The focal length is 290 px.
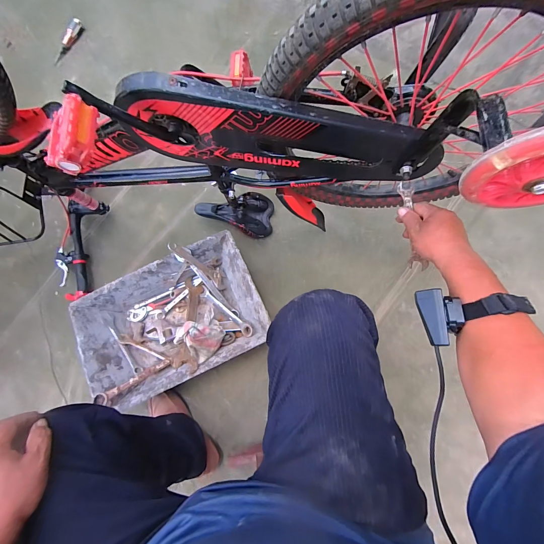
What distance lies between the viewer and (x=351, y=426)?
0.327m

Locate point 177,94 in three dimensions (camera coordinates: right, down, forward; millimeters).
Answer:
(-117, -220, 354)

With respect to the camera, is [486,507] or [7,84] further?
[7,84]

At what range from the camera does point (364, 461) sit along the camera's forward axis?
0.320 meters

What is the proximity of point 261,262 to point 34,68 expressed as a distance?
3.464 feet

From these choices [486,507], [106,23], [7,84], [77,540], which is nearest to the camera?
[486,507]

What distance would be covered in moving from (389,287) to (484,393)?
0.531 meters

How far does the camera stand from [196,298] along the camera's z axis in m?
0.808

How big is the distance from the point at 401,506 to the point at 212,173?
631mm

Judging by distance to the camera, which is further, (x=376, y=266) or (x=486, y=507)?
(x=376, y=266)

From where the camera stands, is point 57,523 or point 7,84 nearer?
point 57,523

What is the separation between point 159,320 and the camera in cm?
82.7

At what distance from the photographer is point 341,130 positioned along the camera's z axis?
404mm

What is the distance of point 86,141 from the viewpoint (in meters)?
0.304

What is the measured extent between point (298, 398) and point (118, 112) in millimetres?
422

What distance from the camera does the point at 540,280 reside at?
75.0cm

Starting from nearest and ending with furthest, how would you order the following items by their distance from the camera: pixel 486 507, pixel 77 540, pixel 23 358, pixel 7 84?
pixel 486 507
pixel 77 540
pixel 7 84
pixel 23 358

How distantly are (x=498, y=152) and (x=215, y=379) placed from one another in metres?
0.775

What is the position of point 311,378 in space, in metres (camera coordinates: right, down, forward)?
(0.048, 0.128, 0.345)

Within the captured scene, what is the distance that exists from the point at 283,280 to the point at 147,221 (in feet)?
1.579

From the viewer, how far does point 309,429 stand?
1.114ft

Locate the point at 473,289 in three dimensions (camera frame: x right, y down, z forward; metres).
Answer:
(0.240, 0.021, 0.340)

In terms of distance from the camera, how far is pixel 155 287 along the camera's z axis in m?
0.831
